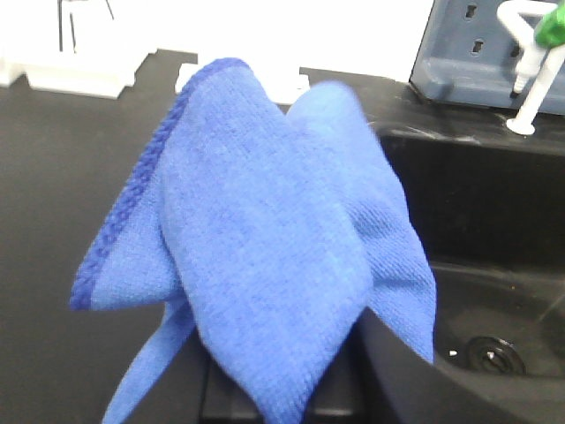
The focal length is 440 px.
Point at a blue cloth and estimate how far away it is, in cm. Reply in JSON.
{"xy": [256, 218], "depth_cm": 10.0}
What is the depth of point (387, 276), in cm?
11.7
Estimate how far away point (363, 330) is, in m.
0.092
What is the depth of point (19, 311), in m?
0.362
